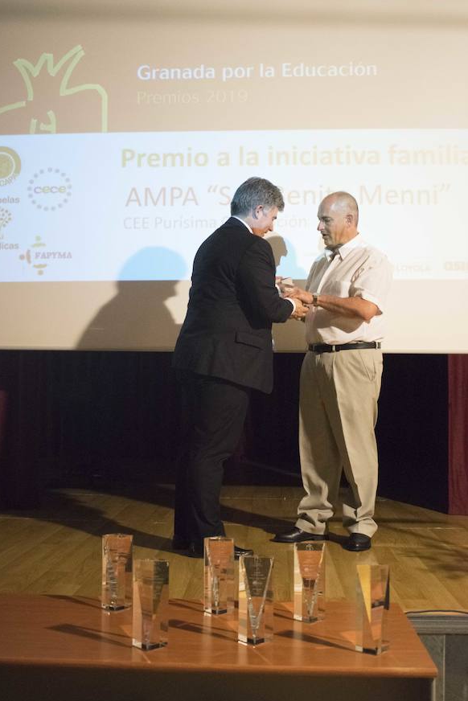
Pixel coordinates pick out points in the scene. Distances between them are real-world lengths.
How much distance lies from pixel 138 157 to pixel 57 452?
138 inches

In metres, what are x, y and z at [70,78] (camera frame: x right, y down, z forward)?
(-0.72, -1.20, 3.79)

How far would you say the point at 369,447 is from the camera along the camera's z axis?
139 inches

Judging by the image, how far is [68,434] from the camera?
22.1 ft

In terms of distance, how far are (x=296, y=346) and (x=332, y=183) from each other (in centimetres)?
73

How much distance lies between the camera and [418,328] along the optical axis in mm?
3705

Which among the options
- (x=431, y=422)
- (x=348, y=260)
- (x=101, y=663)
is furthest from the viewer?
(x=431, y=422)

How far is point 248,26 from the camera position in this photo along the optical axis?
3.72 m

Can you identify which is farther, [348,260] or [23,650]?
[348,260]

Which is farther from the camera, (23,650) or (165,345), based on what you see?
(165,345)

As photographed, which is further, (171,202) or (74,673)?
(171,202)

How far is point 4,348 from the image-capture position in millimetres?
3794

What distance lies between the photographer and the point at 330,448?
11.9 ft

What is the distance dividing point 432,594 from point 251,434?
377cm

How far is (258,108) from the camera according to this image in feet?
12.3

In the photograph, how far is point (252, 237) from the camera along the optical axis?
329cm

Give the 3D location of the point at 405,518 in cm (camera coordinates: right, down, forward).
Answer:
(87, 85, 433)

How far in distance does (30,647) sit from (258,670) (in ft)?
1.29

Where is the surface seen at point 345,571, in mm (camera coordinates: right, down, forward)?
(403, 802, 3103)

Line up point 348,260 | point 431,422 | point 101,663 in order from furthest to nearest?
1. point 431,422
2. point 348,260
3. point 101,663

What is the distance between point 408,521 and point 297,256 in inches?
57.9

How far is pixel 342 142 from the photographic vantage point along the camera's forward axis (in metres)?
3.71

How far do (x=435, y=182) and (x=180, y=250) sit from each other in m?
1.14
